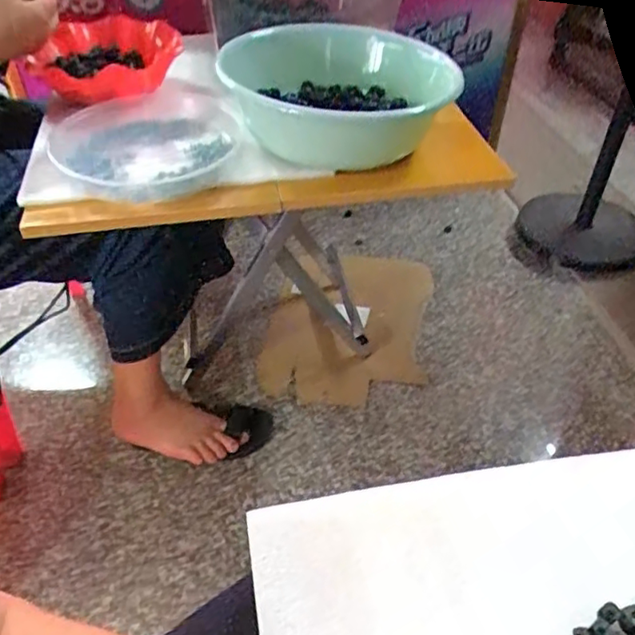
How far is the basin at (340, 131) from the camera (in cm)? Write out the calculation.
Edges: (216, 75), (463, 75)
Actual span ≈ 34.1 cm
Apparent span = 463 - 216 = 247 px
Focal length ≈ 600 px
Depth = focal length × actual span / apparent span = 600 × 34.1 / 247 = 82.8 cm
